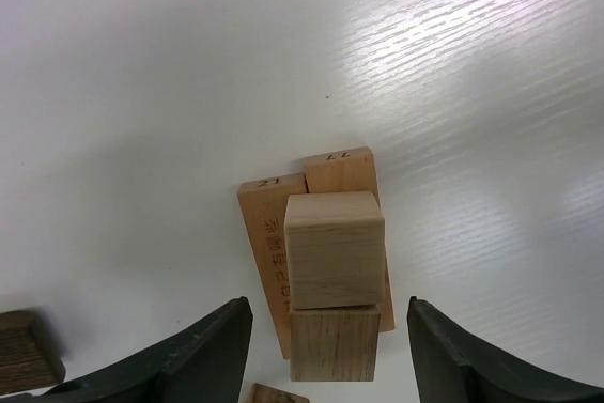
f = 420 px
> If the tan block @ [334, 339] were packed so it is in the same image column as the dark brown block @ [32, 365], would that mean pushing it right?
no
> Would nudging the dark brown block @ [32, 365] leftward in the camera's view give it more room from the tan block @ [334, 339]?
yes
